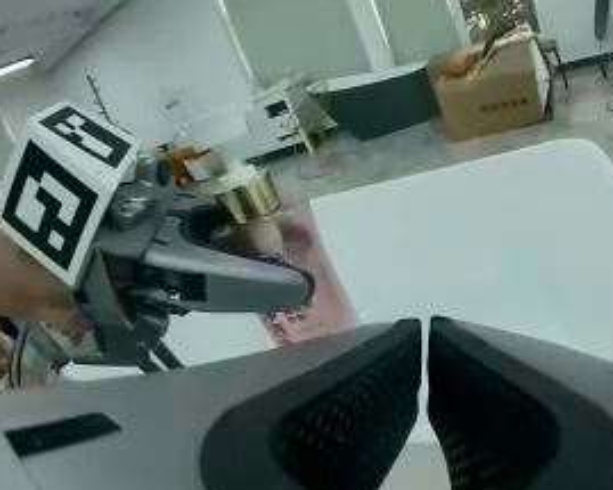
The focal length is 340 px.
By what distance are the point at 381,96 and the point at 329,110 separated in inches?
21.13

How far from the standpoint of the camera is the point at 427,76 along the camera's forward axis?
9.201 feet

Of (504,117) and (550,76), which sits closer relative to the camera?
(550,76)

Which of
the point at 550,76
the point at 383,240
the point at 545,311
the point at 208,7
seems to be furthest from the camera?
the point at 208,7

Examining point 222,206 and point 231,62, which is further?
point 231,62

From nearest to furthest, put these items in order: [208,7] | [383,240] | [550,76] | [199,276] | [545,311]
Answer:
[199,276], [545,311], [383,240], [550,76], [208,7]

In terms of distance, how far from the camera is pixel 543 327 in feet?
2.544

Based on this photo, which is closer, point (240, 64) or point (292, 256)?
point (292, 256)

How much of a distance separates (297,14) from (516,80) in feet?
8.979

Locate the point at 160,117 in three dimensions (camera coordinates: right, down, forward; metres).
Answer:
(-2.201, -1.716, 4.939)

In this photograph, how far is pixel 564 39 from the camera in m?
2.462

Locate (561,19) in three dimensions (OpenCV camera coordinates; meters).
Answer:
(2.528, -2.256, 2.341)

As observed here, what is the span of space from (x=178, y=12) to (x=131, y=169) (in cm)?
489.4

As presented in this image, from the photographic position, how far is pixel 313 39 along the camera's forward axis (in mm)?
3595

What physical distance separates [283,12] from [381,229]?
3.622m

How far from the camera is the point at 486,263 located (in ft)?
2.897

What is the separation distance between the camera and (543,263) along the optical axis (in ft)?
2.599

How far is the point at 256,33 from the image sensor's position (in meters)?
3.795

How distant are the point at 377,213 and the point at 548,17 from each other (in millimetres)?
3366

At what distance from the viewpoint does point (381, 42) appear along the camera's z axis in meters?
3.307

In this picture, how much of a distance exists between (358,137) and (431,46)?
1.347 m

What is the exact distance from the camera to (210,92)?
4426mm

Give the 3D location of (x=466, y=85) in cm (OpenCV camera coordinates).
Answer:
(110.1, -111.9, 208.5)
